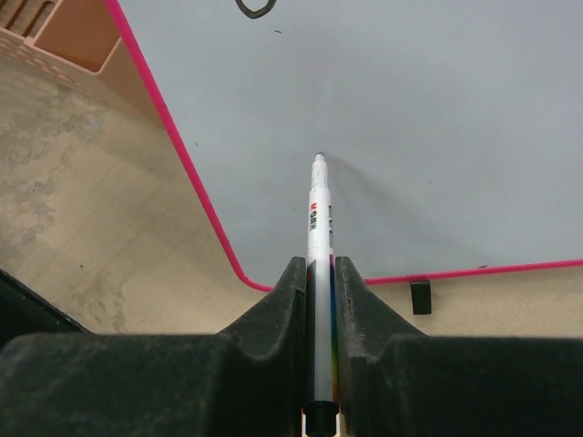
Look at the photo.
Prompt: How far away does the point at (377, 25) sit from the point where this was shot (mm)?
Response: approx. 166 mm

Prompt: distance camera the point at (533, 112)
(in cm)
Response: approx. 18.1 cm

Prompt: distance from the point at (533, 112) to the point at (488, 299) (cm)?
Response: approx. 14.7 cm

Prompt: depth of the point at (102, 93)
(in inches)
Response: approx. 13.4 in

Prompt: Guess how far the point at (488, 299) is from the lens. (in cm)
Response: approx. 27.5 cm

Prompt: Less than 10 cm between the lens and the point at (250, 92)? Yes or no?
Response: no

